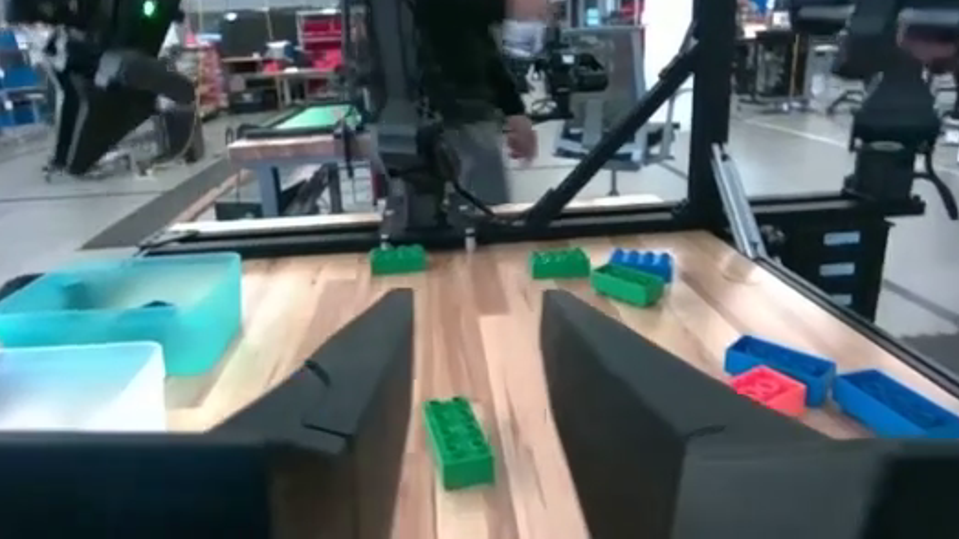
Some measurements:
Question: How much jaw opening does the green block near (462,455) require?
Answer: approx. 3.2 centimeters

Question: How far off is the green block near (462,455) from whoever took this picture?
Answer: approx. 34.9 centimeters

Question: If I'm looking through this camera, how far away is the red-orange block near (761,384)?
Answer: approx. 39.1 centimeters

